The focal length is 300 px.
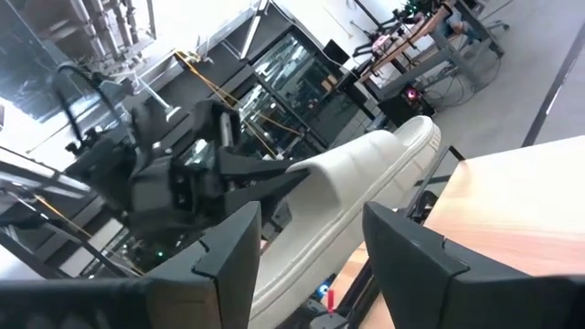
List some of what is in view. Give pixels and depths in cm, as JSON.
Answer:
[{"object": "slide", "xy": [356, 197], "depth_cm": 21.5}]

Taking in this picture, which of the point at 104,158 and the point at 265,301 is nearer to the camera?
the point at 265,301

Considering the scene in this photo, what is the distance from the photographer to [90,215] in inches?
159.21

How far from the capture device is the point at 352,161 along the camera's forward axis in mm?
224

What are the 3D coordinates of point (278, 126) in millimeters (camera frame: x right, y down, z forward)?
(-202, -563, 4796)

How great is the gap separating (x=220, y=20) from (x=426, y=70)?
2.889m

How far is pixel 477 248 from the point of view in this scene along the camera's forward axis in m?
0.324

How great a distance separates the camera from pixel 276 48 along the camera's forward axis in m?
4.786

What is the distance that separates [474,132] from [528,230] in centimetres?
257.4

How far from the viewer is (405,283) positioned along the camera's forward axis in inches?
3.04

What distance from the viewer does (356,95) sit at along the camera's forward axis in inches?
182.18

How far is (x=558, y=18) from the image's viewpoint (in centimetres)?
277.7

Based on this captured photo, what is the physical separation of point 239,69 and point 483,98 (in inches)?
132.00

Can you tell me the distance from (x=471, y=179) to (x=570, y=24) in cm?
325.6

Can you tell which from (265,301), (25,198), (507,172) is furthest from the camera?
(25,198)

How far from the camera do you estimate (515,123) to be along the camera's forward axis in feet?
7.016

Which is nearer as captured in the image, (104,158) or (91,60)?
(104,158)

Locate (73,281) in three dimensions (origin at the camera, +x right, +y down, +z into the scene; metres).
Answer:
(-0.025, 0.014, 0.034)
